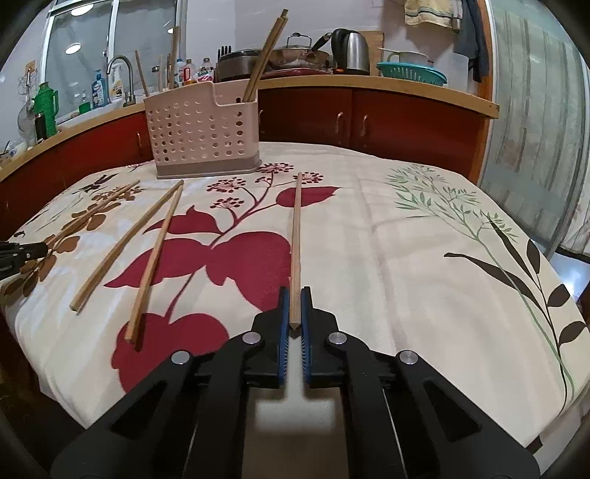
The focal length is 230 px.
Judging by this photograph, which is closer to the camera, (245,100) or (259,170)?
(245,100)

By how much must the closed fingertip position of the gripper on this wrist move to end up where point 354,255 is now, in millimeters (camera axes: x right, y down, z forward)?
(43, -23, 39)

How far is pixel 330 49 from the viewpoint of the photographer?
0.950 meters

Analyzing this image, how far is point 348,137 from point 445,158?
0.975 ft

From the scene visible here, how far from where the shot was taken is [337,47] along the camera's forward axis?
1.975ft

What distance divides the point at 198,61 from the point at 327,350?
1.652 metres

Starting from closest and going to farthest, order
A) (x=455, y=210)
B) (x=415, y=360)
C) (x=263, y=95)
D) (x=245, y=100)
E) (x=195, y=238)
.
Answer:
(x=415, y=360) → (x=195, y=238) → (x=455, y=210) → (x=245, y=100) → (x=263, y=95)

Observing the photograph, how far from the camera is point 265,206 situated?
0.767 feet

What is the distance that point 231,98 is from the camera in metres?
0.304

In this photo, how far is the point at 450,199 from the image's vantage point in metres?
0.261

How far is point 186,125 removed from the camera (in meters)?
0.277

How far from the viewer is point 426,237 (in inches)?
7.36

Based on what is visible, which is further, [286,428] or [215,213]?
[215,213]

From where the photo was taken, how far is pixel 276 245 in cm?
17.9

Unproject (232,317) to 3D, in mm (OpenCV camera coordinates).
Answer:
(-37, 47, 124)

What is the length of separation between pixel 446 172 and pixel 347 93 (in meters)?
0.380

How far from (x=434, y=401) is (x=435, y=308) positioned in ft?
0.285

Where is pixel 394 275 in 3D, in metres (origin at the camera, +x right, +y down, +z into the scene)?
(0.070, 0.027, 0.149)

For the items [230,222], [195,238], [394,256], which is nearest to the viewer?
[394,256]

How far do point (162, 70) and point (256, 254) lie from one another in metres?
1.666

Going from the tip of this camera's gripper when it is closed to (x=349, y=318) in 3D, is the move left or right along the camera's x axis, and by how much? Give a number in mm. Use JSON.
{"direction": "right", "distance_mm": 30}

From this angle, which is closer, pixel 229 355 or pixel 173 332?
pixel 229 355

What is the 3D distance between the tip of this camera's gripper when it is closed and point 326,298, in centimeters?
1.9

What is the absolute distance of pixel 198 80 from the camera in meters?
1.028

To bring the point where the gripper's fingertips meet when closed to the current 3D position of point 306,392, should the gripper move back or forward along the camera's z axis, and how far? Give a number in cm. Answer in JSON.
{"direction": "back", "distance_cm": 4.1}

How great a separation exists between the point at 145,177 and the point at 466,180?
625 millimetres

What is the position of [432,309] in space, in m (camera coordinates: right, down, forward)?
(0.088, 0.047, 0.122)
